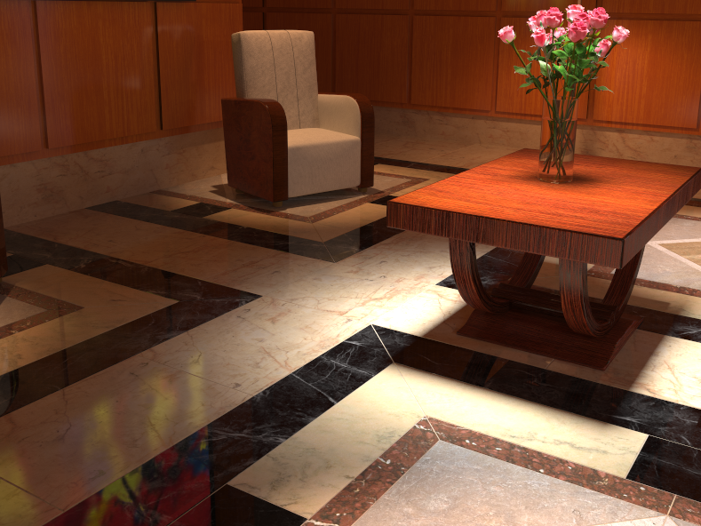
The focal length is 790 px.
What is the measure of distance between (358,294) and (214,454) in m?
1.22

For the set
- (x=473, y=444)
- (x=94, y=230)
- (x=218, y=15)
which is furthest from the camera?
(x=218, y=15)

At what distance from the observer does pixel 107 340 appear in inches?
107

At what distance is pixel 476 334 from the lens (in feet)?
9.08

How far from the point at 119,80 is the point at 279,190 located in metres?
1.10

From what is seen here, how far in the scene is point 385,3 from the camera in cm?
668

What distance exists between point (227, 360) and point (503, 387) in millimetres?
879

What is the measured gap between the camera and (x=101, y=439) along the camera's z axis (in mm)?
2125

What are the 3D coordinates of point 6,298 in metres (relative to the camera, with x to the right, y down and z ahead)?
(-1.33, 0.14, 3.08)

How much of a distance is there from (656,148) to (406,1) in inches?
94.3

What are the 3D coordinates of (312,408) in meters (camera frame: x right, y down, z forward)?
(-0.11, 0.41, 2.29)

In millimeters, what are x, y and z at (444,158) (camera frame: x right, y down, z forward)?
(716, -794, 5935)

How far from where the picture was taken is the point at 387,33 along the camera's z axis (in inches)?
265

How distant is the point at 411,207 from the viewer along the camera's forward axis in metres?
2.38

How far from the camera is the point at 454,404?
2314 mm

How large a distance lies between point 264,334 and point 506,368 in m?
0.84

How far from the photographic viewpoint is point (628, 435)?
7.07 feet

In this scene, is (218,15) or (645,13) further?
(645,13)

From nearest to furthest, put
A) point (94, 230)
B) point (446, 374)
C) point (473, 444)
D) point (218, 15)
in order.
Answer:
1. point (473, 444)
2. point (446, 374)
3. point (94, 230)
4. point (218, 15)

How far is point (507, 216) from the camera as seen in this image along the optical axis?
2260mm

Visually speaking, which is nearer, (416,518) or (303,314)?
(416,518)

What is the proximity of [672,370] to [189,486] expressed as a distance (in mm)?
1551

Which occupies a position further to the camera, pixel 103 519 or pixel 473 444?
pixel 473 444
